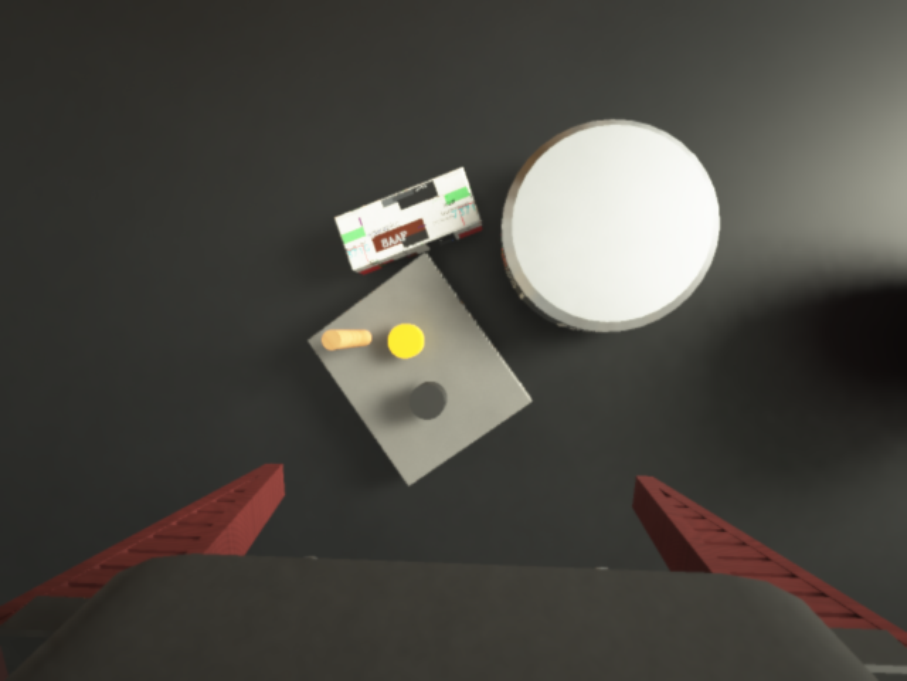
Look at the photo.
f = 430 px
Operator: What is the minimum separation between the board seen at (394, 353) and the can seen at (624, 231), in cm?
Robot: around 2.4 cm
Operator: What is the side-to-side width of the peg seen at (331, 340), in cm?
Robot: around 0.8 cm
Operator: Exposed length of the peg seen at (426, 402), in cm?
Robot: around 1.0 cm
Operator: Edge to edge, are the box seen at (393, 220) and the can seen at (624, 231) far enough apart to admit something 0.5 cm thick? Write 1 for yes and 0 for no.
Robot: 1
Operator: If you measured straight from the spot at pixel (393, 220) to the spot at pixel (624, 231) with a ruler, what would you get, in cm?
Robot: around 9.9 cm
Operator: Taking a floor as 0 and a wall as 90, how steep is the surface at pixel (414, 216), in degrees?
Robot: around 0 degrees
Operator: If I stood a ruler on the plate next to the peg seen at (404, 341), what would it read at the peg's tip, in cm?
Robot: around 0.6 cm
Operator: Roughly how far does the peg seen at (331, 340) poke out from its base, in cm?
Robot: around 3.9 cm
